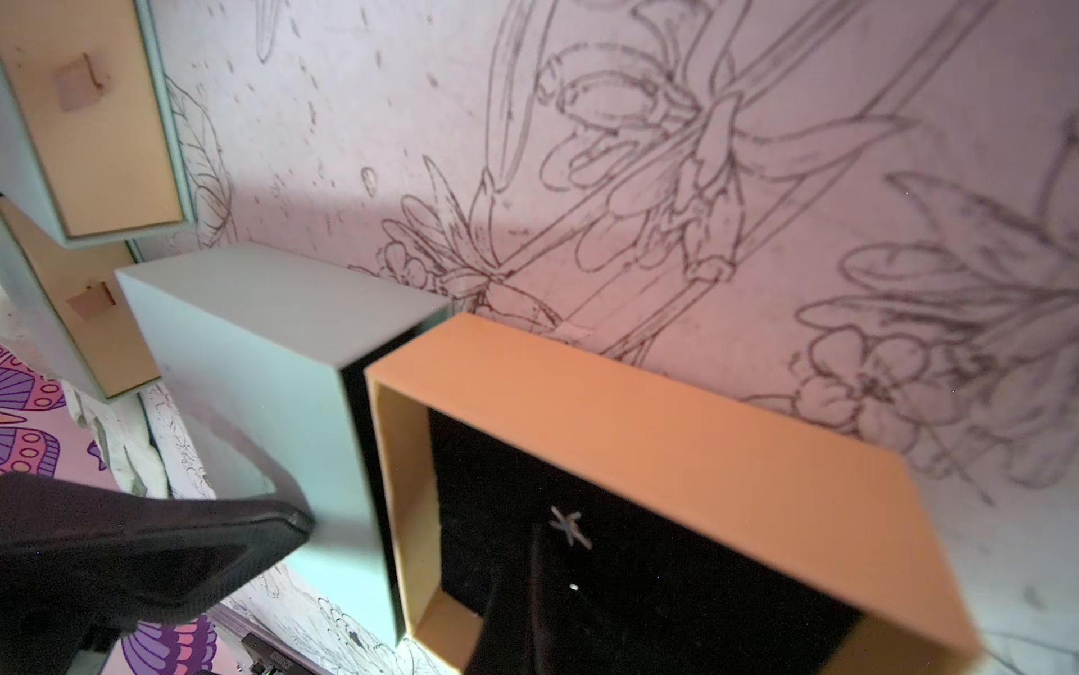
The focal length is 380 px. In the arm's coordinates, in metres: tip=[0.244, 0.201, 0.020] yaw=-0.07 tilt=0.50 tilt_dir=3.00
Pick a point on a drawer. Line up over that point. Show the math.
Drawer: at (91, 172)
Spot straight below the gripper: (558, 502)
Gap right in the picture ≈ -0.149 m
Gap up in the picture ≈ 0.078 m
Picture right, in the arm's axes = (cos(yaw), sin(yaw)) = (cos(-0.07), sin(-0.07)) = (0.998, -0.070)
Picture up, in the arm's axes = (-sin(yaw), cos(yaw)) = (0.070, 0.998)
Move = gap right × picture right + gap up × picture up = -0.149 × (0.998, -0.070) + 0.078 × (0.070, 0.998) = (-0.143, 0.088) m
Goal = tip + move = (0.244, 0.201) + (-0.143, 0.088) = (0.101, 0.289) m
Distance to move = √((-0.143)² + 0.088²) = 0.168 m
Lined up to begin with (within 0.02 m)? 0.168 ≥ 0.02, so no
